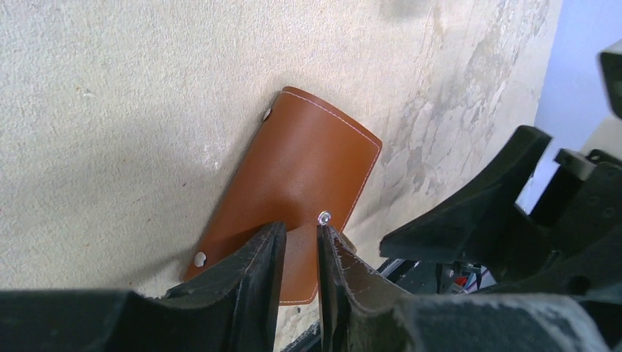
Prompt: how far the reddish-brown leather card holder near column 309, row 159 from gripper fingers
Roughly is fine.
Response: ~0.03 m

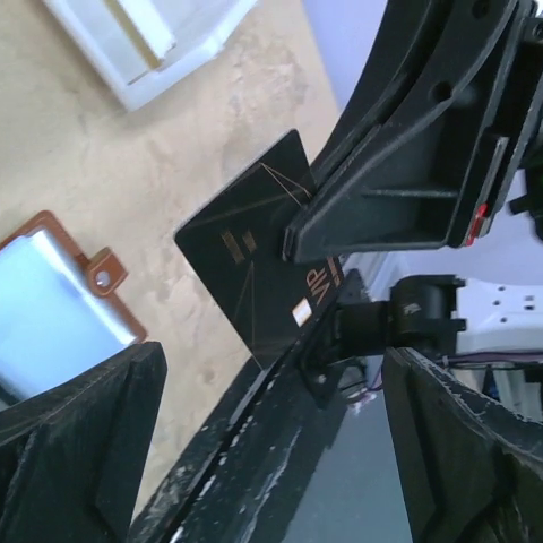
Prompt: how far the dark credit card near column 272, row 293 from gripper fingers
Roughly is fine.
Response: ~0.04 m

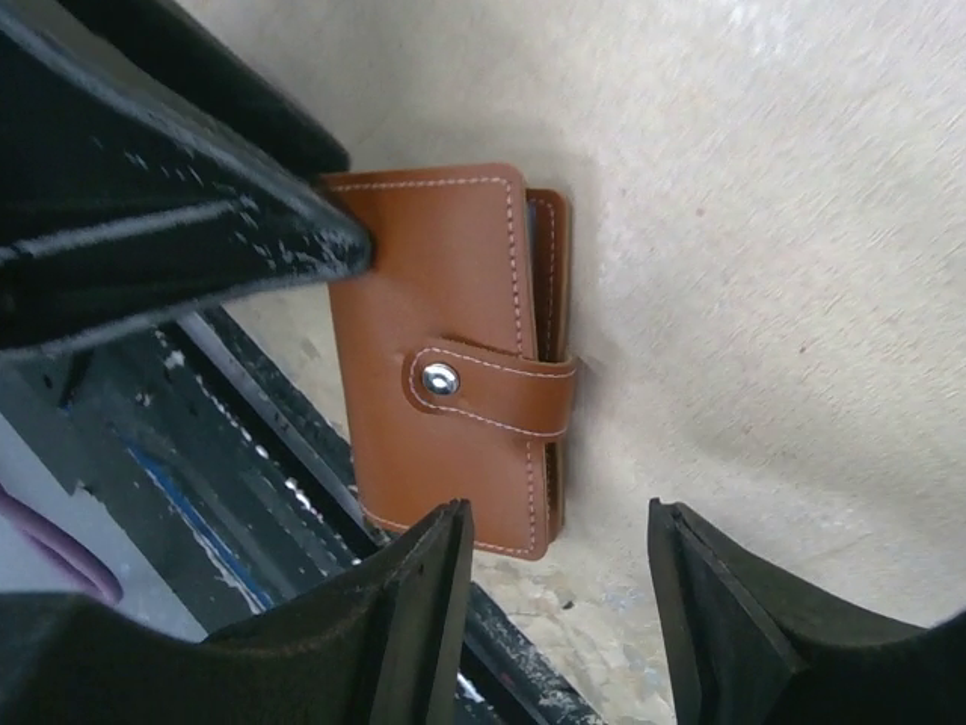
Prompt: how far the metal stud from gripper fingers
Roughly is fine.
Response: ~0.05 m

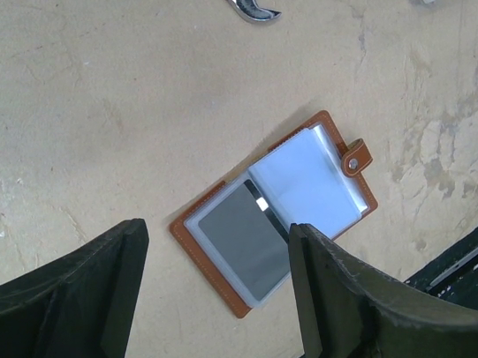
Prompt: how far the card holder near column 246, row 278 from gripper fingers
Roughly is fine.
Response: ~0.17 m

